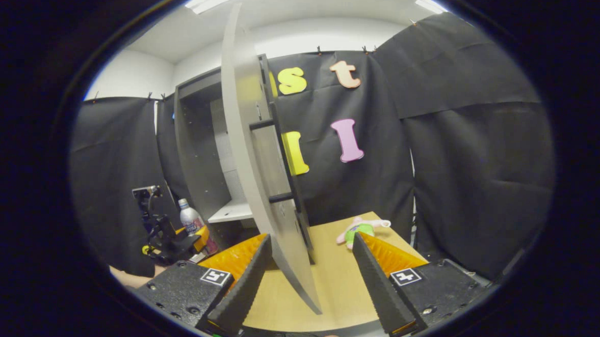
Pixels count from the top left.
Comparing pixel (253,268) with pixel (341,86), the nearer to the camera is pixel (253,268).
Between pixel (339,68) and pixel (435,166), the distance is 0.902 m.
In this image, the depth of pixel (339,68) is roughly 0.858 m.
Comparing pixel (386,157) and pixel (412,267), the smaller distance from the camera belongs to pixel (412,267).
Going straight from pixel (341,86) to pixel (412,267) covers 1.044 m.
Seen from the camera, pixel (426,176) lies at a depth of 0.747 m.
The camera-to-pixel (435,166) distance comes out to 0.679 m.
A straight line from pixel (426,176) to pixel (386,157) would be 0.290 m long.
